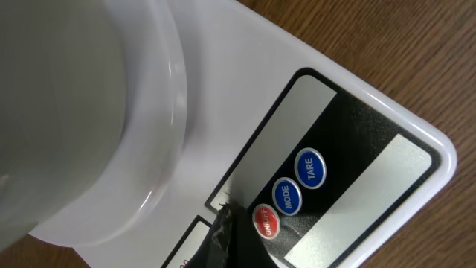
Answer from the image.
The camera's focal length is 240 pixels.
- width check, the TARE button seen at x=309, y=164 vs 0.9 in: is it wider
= No.
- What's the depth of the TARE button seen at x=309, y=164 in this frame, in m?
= 0.088
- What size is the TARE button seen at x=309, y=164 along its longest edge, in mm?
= 15
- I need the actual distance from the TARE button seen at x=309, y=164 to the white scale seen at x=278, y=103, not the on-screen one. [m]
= 0.025
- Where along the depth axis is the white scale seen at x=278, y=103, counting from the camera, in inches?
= 3.4
